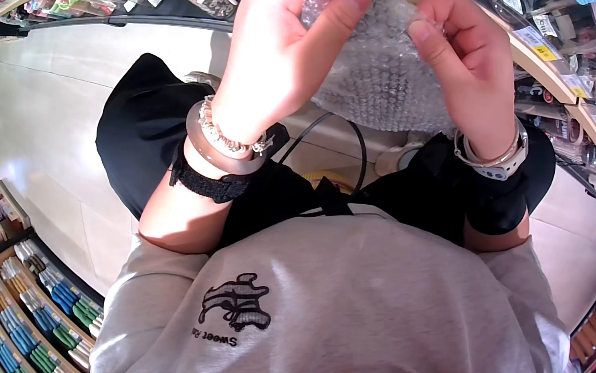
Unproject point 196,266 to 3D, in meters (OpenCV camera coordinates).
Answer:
(-0.095, 0.078, 0.211)

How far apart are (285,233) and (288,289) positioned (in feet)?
0.207

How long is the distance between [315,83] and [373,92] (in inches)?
3.29

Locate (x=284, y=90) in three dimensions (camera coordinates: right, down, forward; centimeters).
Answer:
(-0.7, -4.8, 11.7)

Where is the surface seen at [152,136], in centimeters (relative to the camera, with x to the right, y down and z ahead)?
(-15.2, -4.8, 22.1)

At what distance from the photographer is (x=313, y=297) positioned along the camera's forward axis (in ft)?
0.475

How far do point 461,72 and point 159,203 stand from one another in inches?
10.14

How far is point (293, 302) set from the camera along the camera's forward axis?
0.485 feet

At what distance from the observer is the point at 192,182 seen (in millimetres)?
170

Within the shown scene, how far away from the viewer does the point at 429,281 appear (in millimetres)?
161

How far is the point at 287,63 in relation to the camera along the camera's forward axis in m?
0.107

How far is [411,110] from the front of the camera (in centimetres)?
18.5

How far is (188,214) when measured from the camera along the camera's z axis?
0.195 meters

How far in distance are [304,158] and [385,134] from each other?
0.811ft

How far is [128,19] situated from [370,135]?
0.880 meters

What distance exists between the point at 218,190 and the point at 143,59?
1.077 feet

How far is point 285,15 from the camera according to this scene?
0.098 metres

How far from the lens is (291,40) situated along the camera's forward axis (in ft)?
0.352
